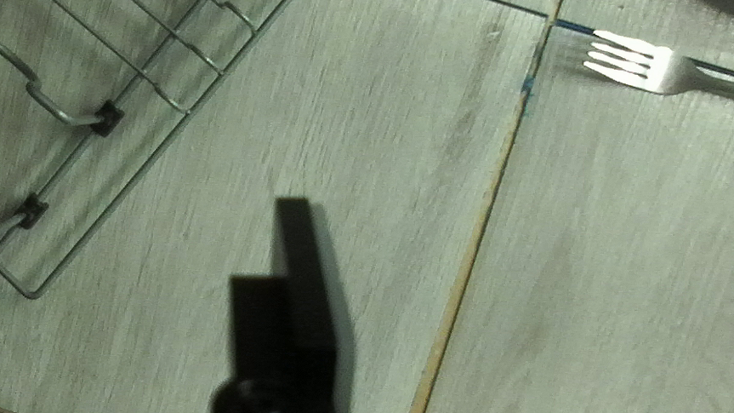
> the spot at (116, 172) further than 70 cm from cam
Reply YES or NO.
NO
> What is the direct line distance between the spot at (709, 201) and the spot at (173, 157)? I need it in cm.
29.1
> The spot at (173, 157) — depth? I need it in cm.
49.2
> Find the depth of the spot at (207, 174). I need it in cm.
49.6
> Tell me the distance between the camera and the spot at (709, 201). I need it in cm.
53.3
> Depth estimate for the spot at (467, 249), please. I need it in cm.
52.0
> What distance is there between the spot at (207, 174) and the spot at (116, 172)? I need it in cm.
5.0
